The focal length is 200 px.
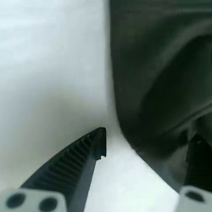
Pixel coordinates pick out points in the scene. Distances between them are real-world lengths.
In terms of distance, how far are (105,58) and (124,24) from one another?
2.2 centimetres

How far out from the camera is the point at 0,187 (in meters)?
0.112

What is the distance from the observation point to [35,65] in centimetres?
11.1

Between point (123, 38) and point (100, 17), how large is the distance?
17 mm

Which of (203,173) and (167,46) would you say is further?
(167,46)

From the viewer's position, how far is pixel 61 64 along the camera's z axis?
0.368 feet

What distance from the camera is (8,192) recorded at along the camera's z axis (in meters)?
0.076

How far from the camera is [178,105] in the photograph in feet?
0.386

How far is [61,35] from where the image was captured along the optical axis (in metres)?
0.111

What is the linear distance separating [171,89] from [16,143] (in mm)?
93

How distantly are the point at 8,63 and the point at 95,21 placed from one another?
5.2cm

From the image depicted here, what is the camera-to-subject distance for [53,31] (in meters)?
0.110

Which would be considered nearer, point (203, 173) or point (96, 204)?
point (203, 173)

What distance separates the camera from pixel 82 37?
11.2cm

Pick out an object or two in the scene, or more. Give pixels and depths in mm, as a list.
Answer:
- crumpled dark green-black cotton shirt (180, 66): 117 mm

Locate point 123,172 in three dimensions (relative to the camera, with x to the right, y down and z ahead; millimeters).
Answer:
(10, 41, 121)

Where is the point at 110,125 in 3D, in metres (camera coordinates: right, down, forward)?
(0.002, 0.012, 0.118)

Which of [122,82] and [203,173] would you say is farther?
[122,82]
